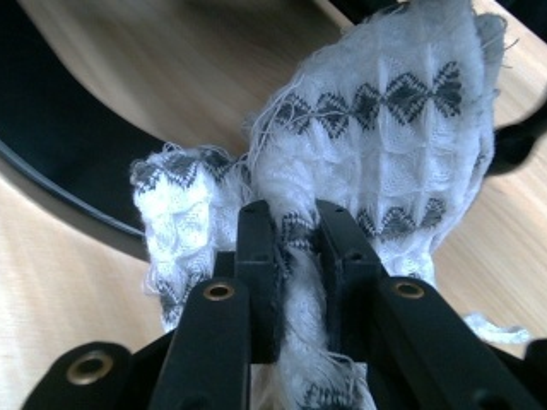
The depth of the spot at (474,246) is 175 millimetres.
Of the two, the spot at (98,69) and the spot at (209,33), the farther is the spot at (209,33).
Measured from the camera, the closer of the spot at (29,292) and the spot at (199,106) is the spot at (29,292).
